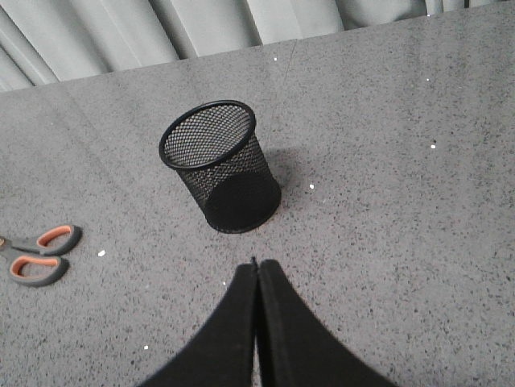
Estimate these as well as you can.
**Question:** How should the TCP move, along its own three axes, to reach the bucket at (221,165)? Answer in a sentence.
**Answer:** Measured from the fingertips in the end effector's frame, the bucket at (221,165) lies 2.9 centimeters left, 2.5 centimeters down and 20.2 centimeters forward.

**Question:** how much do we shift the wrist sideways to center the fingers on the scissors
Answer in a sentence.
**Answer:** To line the gripper up with the scissors, it needs to move 24.0 centimeters left.

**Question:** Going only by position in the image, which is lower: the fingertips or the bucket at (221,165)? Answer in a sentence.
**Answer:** In the image, the fingertips appear lower than the bucket at (221,165).

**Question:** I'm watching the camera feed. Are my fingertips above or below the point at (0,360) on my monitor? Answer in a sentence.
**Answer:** In the camera image, the fingertips are above the point at (0,360).

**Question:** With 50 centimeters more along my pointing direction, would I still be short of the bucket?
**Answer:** no

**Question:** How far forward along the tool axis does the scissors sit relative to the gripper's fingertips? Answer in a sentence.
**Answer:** The scissors lie ahead of the gripper tips, along the gripper axis, by 29.1 centimeters.

